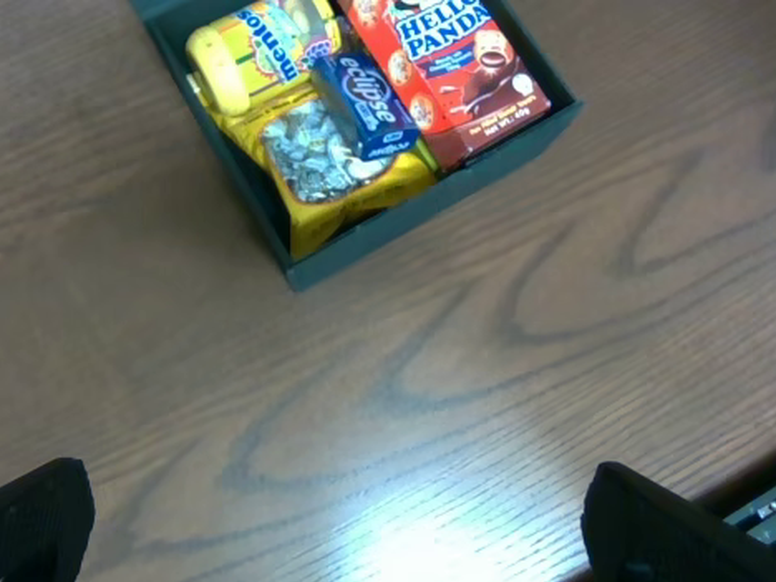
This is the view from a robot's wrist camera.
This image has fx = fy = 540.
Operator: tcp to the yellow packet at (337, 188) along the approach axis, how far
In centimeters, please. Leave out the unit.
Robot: 26.9
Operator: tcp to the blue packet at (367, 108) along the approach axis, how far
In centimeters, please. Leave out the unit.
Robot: 27.9
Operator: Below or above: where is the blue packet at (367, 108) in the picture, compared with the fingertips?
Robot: above
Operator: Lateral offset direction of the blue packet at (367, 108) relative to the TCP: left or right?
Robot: right
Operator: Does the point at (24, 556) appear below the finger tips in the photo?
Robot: yes
